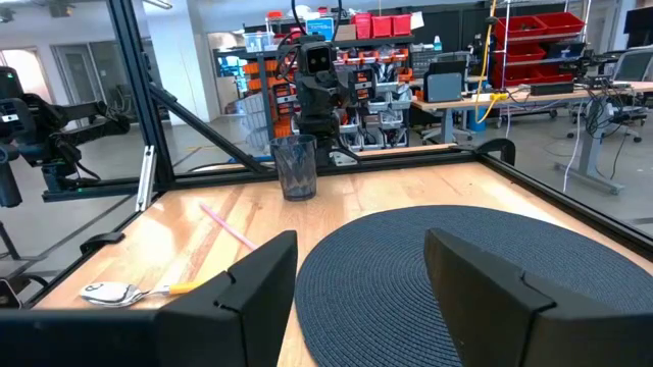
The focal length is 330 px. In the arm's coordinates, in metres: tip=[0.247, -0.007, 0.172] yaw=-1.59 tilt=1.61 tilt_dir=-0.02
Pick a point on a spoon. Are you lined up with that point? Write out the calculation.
Spoon: pixel (105, 294)
Where the gripper would land if lowered straight down: below the image
Error right in the image ≈ -0.279 m
Error up in the image ≈ 0.214 m
Image right, in the arm's axes = (cos(yaw), sin(yaw)) = (cos(-1.59), sin(-1.59)) = (-0.019, -1.000)
Image up, in the arm's axes = (-sin(yaw), cos(yaw)) = (1.000, -0.019)
Move = error right × image right + error up × image up = -0.279 × (-0.019, -1.000) + 0.214 × (1.000, -0.019) = (0.219, 0.275) m
Goal = tip + move = (0.247, -0.007) + (0.219, 0.275) = (0.466, 0.268) m
Length of the move = √(0.219² + 0.275²) = 0.352 m
Lined up (within 0.02 m)? 0.352 ≥ 0.02, so no
